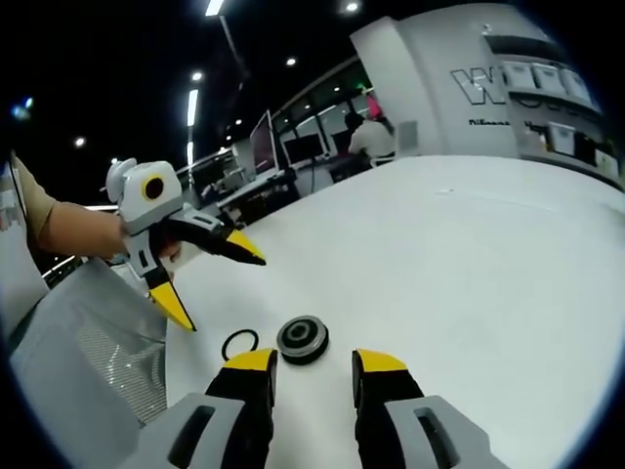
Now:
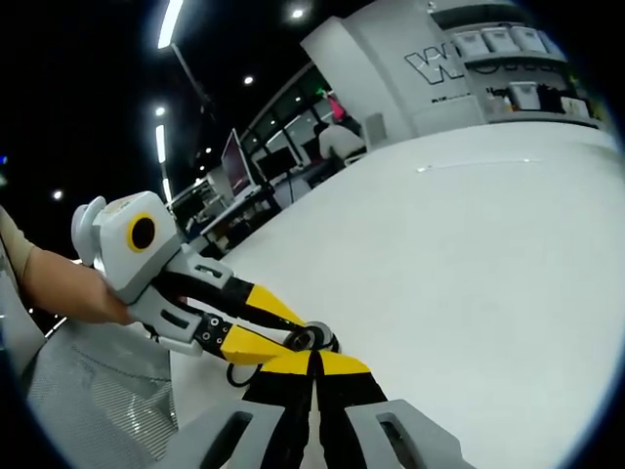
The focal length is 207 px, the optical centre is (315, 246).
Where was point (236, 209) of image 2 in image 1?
[256, 189]
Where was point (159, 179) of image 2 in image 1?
[184, 142]
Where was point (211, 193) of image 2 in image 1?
[233, 164]
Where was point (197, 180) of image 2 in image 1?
[222, 148]
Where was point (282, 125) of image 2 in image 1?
[316, 111]
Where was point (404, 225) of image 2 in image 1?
[414, 245]
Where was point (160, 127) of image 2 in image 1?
[194, 91]
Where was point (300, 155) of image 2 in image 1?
[328, 145]
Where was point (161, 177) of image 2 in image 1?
[186, 140]
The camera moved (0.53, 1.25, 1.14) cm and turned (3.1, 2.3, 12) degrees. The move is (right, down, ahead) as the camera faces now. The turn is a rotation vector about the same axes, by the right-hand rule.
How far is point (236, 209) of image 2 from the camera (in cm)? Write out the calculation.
Match in image 1: (256, 189)
Lens distortion: small
Corrected for the turn = (256, 189) rotated by (-3.1, -2.3, -12) degrees = (238, 214)
Shift in y = 214 - 209 = 5 px, too small to triangulate
Depth ~ 67.5 cm
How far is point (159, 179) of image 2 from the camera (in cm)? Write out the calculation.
Match in image 1: (184, 142)
Lens distortion: too large to triangulate
Depth ~ 324.2 cm
